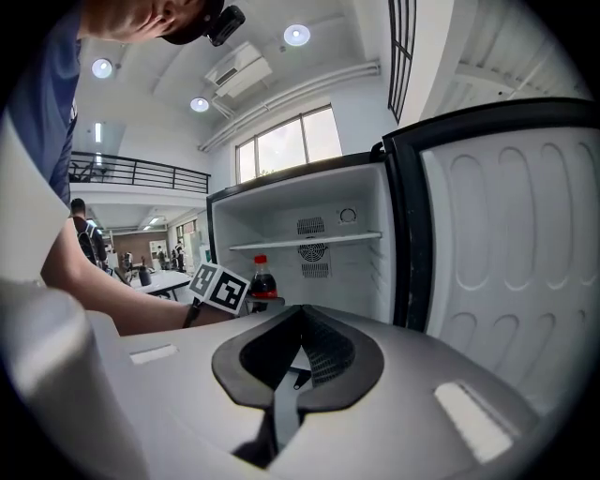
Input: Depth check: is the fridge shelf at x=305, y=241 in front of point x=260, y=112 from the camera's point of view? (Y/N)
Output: Y
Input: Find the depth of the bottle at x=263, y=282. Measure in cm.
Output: 31.7cm
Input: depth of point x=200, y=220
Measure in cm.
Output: 463.4cm
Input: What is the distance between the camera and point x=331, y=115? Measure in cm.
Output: 289.1cm
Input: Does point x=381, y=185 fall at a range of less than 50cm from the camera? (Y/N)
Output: Y
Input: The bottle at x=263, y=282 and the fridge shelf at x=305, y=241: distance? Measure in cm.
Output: 14.0cm
